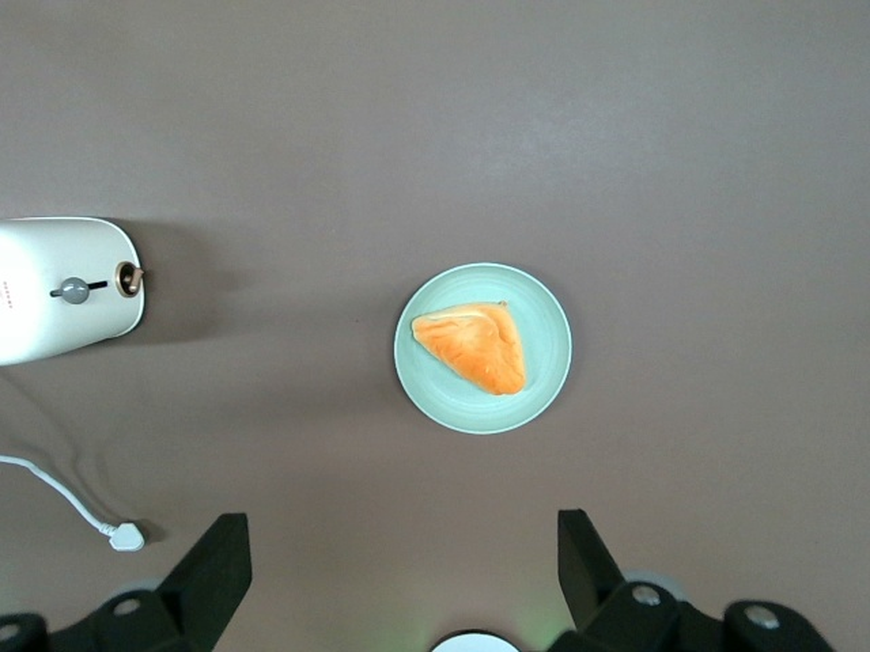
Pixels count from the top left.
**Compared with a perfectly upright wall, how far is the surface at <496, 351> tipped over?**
64°.

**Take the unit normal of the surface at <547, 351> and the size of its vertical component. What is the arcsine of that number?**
79°.

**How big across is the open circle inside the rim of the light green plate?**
18.1 cm.

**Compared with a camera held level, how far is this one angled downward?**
78°.

